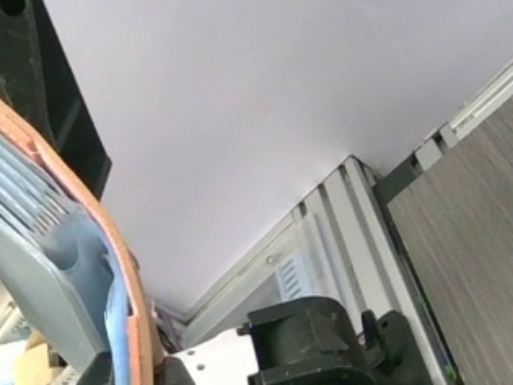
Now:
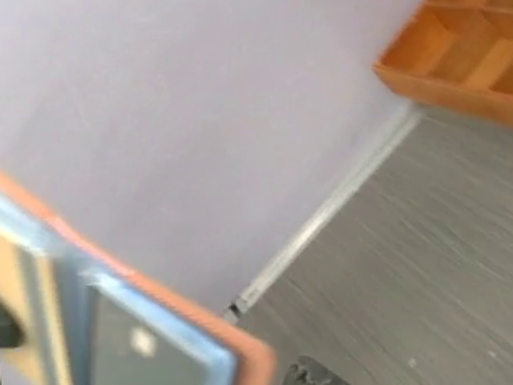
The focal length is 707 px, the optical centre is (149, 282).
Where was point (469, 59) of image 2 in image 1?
out of view
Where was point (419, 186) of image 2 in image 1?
out of view
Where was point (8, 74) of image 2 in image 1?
out of view
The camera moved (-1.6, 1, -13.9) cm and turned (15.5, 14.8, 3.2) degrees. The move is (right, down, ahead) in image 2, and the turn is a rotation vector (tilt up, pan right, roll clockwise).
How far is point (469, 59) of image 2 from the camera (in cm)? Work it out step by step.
Match in image 1: out of view, so can't triangulate
Depth by eye ≈ 70.6 cm
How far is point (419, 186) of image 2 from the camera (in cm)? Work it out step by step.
Match in image 1: out of view, so can't triangulate
Depth by eye ≈ 69.4 cm
